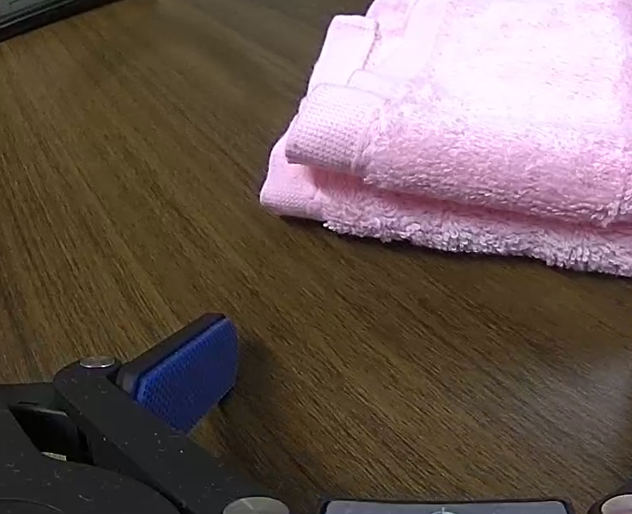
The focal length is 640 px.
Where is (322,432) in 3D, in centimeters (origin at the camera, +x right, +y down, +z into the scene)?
(0.0, 3.9, 13.9)

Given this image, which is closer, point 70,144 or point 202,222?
point 202,222

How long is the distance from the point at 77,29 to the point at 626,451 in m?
0.316

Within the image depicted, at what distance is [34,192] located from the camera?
0.704 feet

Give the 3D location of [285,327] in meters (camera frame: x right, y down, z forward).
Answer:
(-0.008, 0.018, 0.161)

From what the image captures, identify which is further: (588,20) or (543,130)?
(588,20)

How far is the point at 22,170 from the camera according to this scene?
22.6 centimetres

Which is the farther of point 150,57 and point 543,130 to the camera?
point 150,57

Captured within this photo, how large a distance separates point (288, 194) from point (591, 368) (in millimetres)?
90

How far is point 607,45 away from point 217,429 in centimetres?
16.3

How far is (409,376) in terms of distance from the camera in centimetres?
14.6

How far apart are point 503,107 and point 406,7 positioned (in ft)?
0.365

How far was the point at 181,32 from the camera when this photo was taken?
0.293m

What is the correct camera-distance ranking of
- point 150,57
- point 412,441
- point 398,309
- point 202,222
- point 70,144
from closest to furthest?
point 412,441 → point 398,309 → point 202,222 → point 70,144 → point 150,57

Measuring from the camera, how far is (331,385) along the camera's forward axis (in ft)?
0.484

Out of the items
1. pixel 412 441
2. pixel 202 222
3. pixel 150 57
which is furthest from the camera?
pixel 150 57

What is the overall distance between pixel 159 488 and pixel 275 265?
0.107 m

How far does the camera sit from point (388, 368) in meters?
0.148

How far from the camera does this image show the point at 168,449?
80 millimetres

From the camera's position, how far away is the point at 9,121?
0.836ft

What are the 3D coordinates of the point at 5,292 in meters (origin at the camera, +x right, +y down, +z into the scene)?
(-0.096, 0.013, 0.181)

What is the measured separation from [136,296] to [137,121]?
0.090 meters

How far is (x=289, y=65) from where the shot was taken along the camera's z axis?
25.4cm
